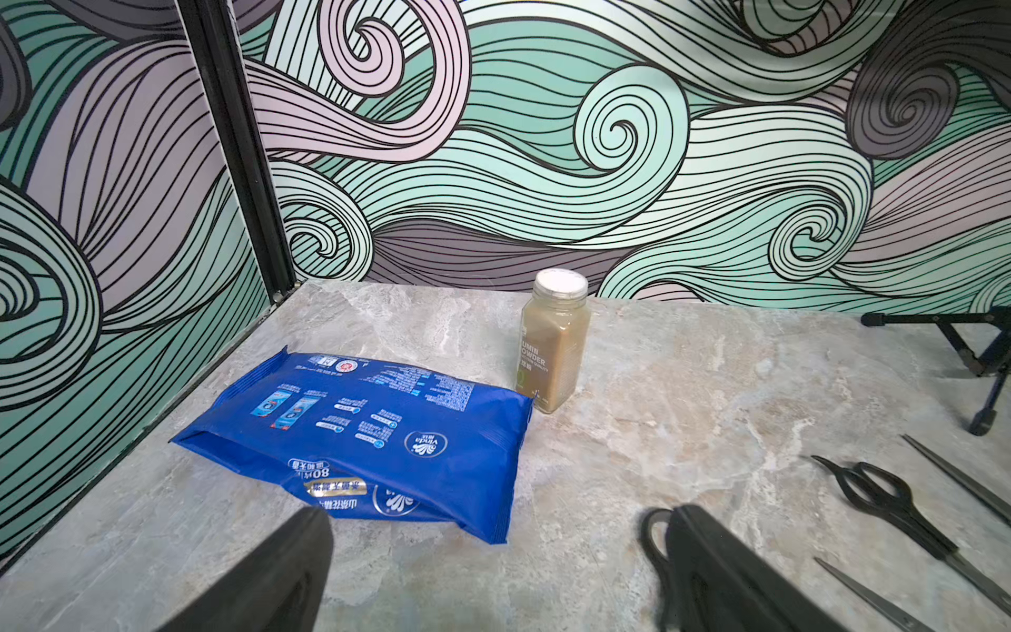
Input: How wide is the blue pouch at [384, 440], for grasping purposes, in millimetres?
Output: 119 mm or so.
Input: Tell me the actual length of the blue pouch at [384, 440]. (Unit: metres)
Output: It's 0.217 m long.
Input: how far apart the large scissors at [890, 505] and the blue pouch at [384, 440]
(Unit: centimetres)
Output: Roughly 34.7 cm.
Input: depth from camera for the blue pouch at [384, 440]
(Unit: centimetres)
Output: Roughly 23.0 cm.
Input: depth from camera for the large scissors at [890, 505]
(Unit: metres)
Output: Close to 0.243 m.
